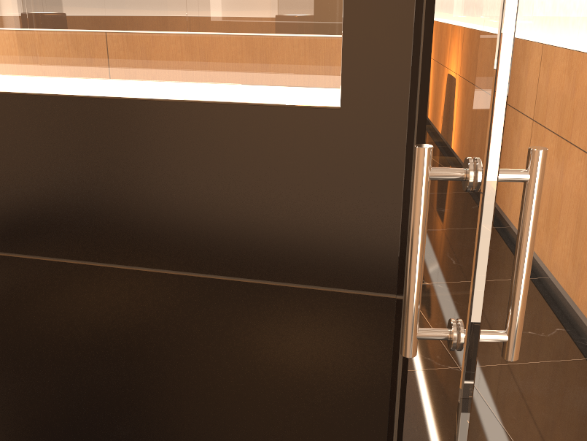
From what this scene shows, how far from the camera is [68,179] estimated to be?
6.42 feet

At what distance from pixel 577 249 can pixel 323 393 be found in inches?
89.9

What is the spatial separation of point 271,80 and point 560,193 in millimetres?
2811

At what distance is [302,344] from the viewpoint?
1.94 meters

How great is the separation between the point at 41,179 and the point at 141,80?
0.47 m

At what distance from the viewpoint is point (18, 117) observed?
1933 millimetres

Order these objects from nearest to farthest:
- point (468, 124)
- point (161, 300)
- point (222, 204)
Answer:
point (468, 124), point (222, 204), point (161, 300)

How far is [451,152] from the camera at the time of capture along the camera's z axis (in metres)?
1.02

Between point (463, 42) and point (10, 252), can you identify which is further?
point (10, 252)

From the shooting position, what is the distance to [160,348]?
2.07 meters

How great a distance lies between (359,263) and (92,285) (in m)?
0.86

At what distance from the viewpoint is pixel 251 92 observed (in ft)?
5.70

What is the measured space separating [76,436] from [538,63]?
377cm

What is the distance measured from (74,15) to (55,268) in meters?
0.78

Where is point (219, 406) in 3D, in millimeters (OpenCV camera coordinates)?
(-238, 601, 2084)

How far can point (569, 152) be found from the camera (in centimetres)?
383

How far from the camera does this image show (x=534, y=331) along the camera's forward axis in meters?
3.56

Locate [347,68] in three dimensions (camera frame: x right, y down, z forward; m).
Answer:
(0.14, -0.39, 1.65)

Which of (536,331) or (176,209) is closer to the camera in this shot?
(176,209)

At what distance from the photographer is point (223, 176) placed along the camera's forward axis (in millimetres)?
1829

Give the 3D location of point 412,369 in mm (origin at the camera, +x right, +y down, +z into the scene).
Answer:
(261, 328, 1411)

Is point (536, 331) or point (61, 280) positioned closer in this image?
point (61, 280)

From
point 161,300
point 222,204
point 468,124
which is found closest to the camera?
point 468,124
